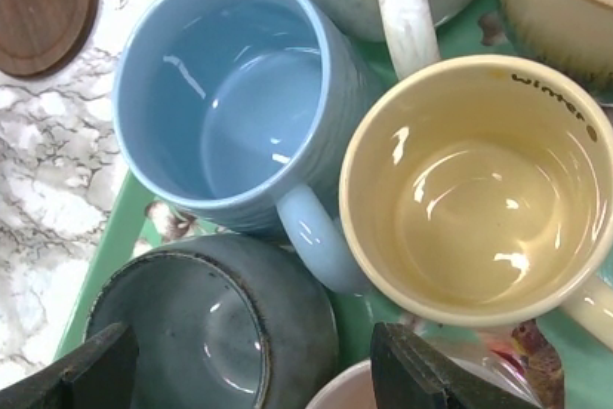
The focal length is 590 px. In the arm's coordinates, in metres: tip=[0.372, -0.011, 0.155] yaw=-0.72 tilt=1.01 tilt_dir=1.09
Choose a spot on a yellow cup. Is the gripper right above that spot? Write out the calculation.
Yellow cup: pixel (481, 181)
Spot straight below the gripper: (362, 322)
Error right in the image ≈ 0.056 m
Error up in the image ≈ 0.061 m
Image right, in the arm's axes = (cos(yaw), sin(yaw)) = (cos(-0.72), sin(-0.72)) = (0.752, -0.659)
Image up, in the arm's axes = (-sin(yaw), cos(yaw)) = (0.659, 0.752)
Move = error right * image right + error up * image up = 0.056 * (0.752, -0.659) + 0.061 * (0.659, 0.752) = (0.082, 0.009) m
Target = tip + move = (0.372, -0.011) + (0.082, 0.009) = (0.454, -0.002) m
Distance to move = sqrt(0.082^2 + 0.009^2) = 0.082 m
Lined up (within 0.02 m)? 0.082 >= 0.02, so no
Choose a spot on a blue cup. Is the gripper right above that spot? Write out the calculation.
Blue cup: pixel (242, 95)
Spot straight below the gripper: (362, 322)
Error right in the image ≈ -0.056 m
Error up in the image ≈ 0.113 m
Image right, in the arm's axes = (cos(yaw), sin(yaw)) = (cos(-0.72), sin(-0.72)) = (0.752, -0.659)
Image up, in the arm's axes = (-sin(yaw), cos(yaw)) = (0.659, 0.752)
Move = error right * image right + error up * image up = -0.056 * (0.752, -0.659) + 0.113 * (0.659, 0.752) = (0.032, 0.122) m
Target = tip + move = (0.372, -0.011) + (0.032, 0.122) = (0.404, 0.111) m
Distance to move = sqrt(0.032^2 + 0.122^2) = 0.126 m
Lined up (within 0.02 m)? 0.126 >= 0.02, so no
